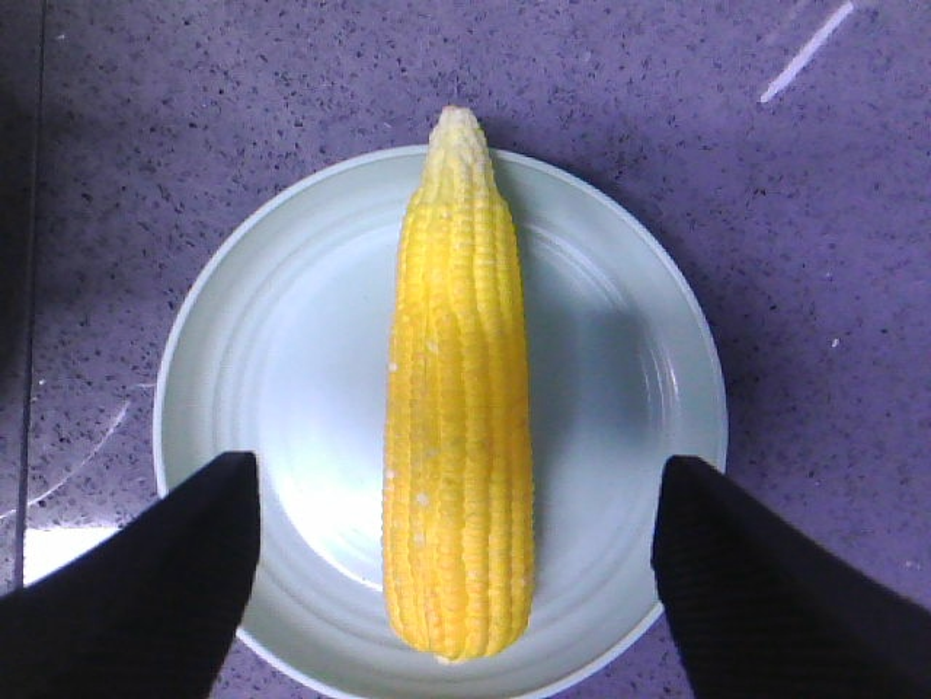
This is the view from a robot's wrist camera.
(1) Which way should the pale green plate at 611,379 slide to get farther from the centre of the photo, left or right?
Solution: right
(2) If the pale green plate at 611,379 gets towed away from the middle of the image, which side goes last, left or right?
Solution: left
